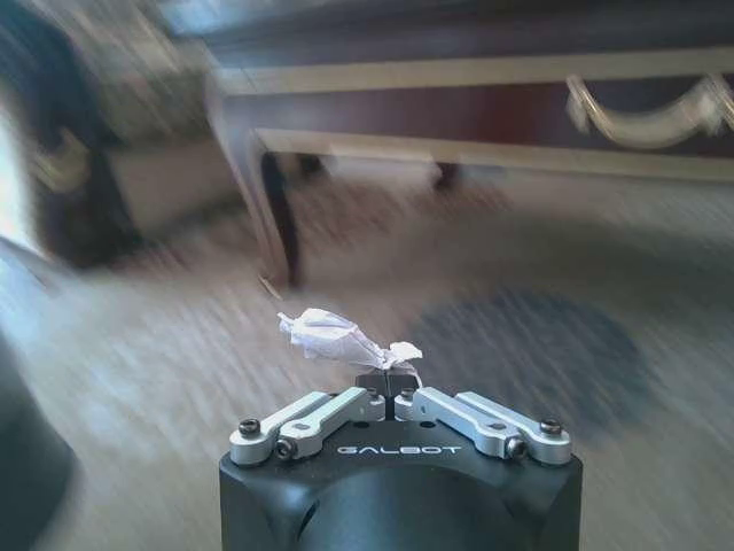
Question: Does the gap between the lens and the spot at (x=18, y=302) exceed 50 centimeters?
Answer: Yes.

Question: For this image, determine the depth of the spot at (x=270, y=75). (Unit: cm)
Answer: 69.5 centimeters or so.

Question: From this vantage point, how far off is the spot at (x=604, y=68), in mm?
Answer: Its depth is about 431 millimeters.

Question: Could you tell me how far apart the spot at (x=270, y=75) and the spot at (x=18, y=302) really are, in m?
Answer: About 0.836 meters, straight-line.

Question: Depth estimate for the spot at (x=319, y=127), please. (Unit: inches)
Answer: Roughly 27.2 inches.

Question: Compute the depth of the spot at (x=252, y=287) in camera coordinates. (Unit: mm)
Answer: Roughly 1002 millimeters from the viewpoint.

